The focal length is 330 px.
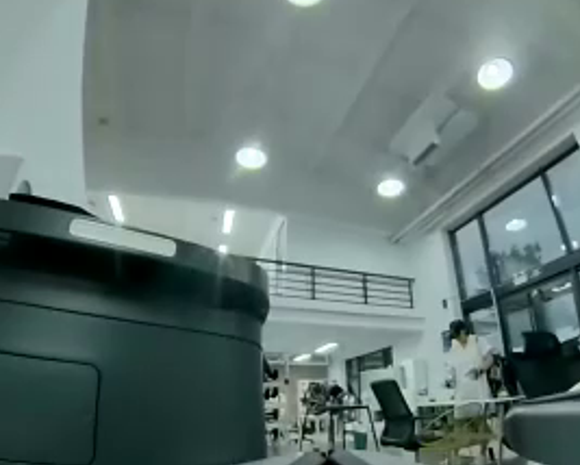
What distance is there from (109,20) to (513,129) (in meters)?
6.247

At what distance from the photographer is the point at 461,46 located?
13.036 ft

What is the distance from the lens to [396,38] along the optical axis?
4.082 meters

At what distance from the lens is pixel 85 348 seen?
35.7 centimetres

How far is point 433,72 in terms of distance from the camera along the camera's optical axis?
437.4 cm

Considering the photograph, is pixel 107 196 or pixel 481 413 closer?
pixel 481 413

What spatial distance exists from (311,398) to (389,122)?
4768 millimetres

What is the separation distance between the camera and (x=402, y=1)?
12.036 feet

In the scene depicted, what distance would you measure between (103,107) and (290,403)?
5849mm

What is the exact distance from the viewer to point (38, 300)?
35.1 centimetres

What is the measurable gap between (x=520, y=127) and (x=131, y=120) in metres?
6.341

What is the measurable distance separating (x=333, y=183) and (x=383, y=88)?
2071 mm

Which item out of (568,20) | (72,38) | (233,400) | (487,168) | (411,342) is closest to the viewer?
(233,400)

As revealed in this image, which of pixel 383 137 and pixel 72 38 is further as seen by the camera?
pixel 383 137

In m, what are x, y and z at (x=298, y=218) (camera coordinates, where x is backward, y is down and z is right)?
(-6.954, -0.301, 0.177)

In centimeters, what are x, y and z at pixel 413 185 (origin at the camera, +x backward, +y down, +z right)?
(-614.8, -95.5, 237.6)

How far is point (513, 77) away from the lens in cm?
409.7

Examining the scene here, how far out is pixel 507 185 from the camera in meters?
5.202

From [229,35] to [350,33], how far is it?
1601 millimetres

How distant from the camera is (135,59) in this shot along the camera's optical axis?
442.2 cm

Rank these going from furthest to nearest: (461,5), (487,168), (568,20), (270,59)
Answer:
(487,168) → (270,59) → (461,5) → (568,20)

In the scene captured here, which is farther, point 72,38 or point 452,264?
point 452,264

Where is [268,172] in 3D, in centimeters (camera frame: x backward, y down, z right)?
(-607.7, -109.6, -40.2)
